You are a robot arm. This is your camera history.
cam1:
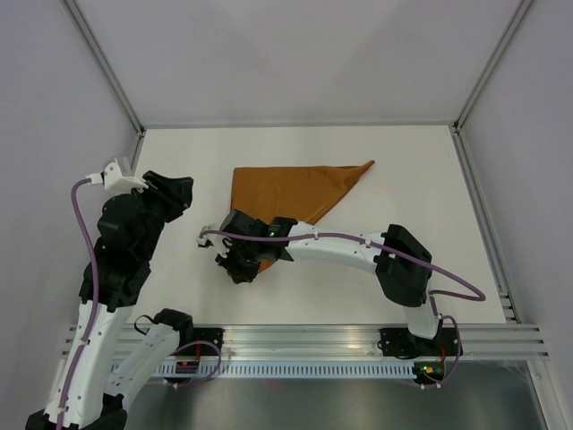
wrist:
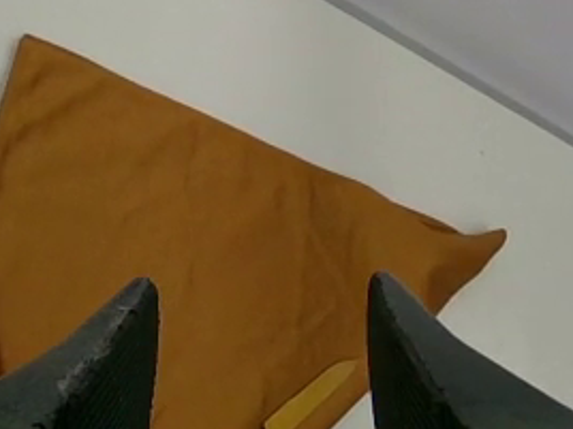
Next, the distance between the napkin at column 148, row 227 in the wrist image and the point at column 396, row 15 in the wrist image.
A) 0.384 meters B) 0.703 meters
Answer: A)
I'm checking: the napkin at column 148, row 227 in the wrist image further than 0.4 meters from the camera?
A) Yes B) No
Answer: A)
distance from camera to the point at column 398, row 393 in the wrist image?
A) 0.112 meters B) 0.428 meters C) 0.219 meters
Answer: A)
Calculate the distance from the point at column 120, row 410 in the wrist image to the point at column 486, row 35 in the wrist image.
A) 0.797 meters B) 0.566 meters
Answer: A)
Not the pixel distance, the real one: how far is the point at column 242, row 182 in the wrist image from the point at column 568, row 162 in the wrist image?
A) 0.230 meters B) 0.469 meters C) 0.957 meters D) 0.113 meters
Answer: B)
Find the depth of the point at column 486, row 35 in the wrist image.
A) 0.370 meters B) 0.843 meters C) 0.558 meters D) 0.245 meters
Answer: B)
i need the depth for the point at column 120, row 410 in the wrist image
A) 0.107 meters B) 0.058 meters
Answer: A)
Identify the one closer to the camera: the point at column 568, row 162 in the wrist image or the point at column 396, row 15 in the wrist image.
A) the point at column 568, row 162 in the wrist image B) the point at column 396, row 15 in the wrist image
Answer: B)
